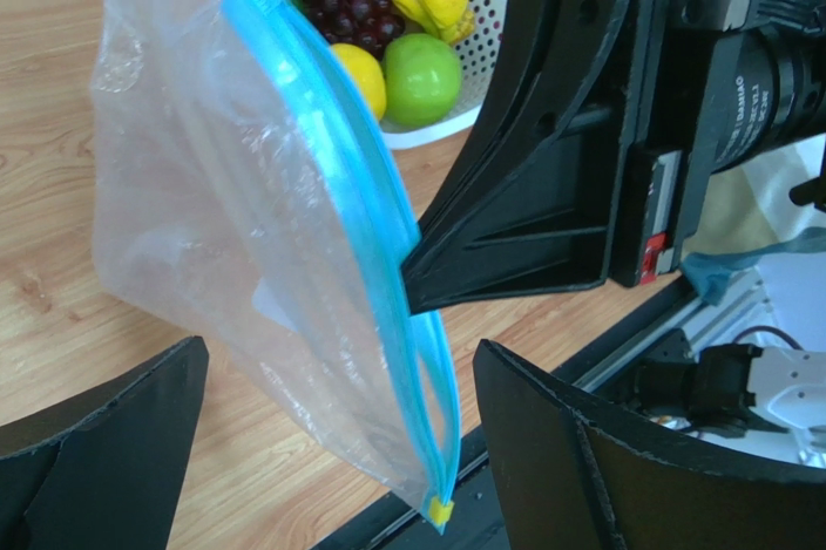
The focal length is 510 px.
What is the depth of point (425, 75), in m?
0.43
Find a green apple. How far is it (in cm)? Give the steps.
Location: (424, 75)
Opposite edges: (386, 81), (462, 78)
Span in the image = √((462 - 386)² + (81 - 78)²) = 76 px
Real span ≈ 6.8 cm
Distance from the camera = focal length · real span / span in the image = 510 · 6.8 / 76 = 45.6 cm
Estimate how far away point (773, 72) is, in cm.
16.6
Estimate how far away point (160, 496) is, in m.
0.11
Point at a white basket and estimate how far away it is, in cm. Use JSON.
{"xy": [479, 47], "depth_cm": 49.1}
